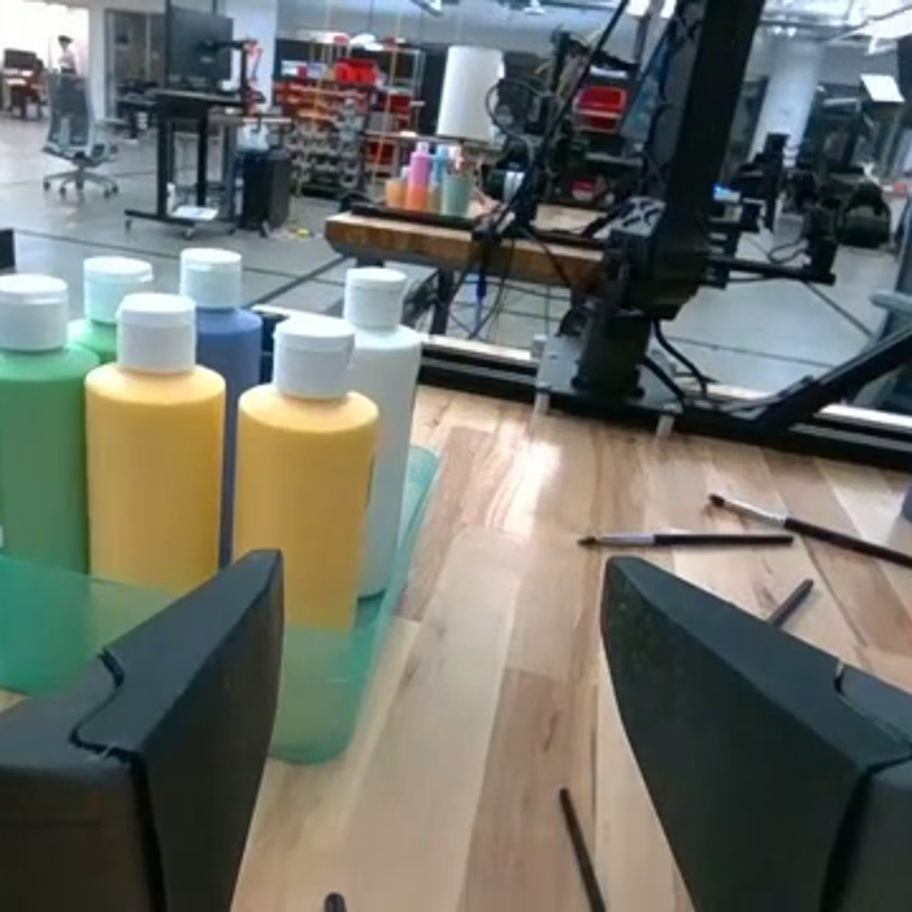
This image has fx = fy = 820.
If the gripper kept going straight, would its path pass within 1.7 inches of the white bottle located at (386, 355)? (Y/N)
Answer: Y.
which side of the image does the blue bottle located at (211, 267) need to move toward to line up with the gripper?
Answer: Right.
